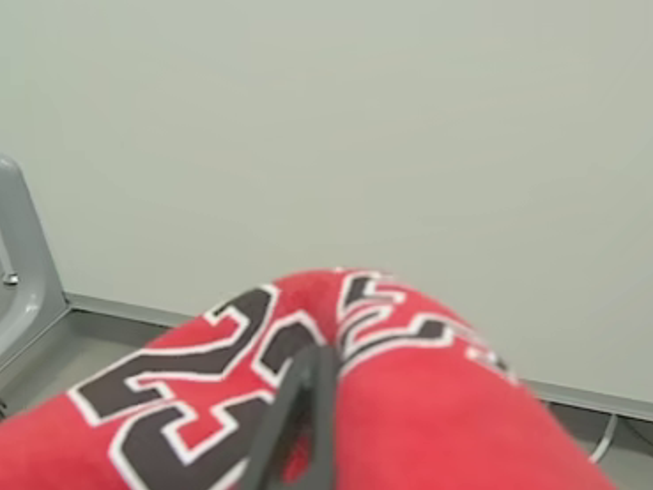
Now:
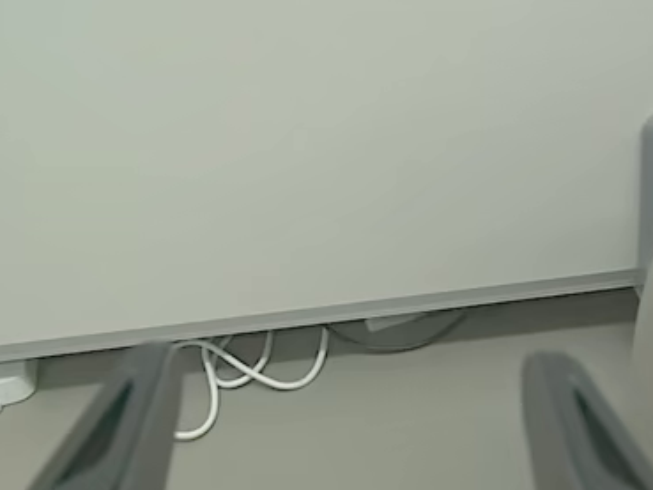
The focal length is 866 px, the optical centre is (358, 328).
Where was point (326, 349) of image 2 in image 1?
[611, 439]
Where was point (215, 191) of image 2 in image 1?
[550, 247]
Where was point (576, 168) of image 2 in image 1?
out of view
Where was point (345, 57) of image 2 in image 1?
out of view
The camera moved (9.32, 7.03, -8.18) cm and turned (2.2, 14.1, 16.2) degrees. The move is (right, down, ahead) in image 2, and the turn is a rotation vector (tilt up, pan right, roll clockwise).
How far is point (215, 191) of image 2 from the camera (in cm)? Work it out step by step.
Match in image 1: (550, 247)
Lens distortion: small
Without the rotation = (550, 247) rotated by (-2.2, -14.1, -16.2) degrees = (312, 262)
Shift in x = 312 - 215 = 97 px
Pixels from centre = 312 - 358 = -46 px
Depth = (focal length * move right - pixels from centre * move ahead) / shift = (866 * 9.32 - (-46) * (-8.18)) / 97 = (8071.12 - 376.28) / 97 = 7694.84 / 97 = 79.3 cm
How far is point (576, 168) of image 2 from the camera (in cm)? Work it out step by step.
Match in image 1: out of view, so can't triangulate
Depth by eye: about 77.4 cm
